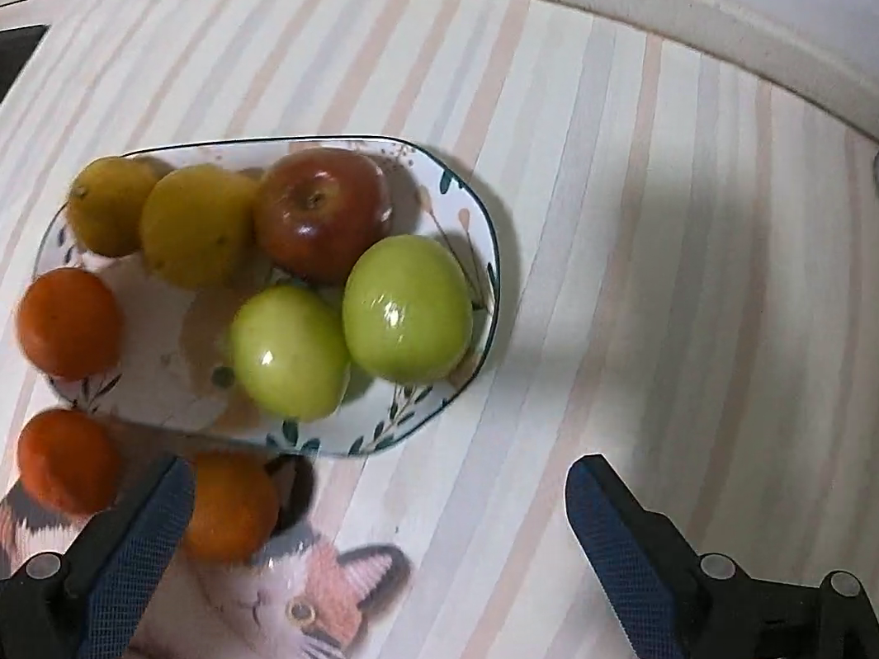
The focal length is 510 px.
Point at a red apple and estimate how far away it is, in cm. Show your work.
Pixel: (323, 200)
Opposite edges: (273, 262), (368, 157)
Span in pixels = sqrt((368 - 273)^2 + (262 - 157)^2) = 142 px
Actual span ≈ 6.2 cm
Depth = focal length * actual span / span in pixels = 510 * 6.2 / 142 = 22.3 cm
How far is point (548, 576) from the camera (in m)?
0.217
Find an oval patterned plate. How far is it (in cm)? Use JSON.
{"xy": [172, 379], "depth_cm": 26.0}
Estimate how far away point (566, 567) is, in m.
0.216
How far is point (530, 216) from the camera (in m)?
0.258
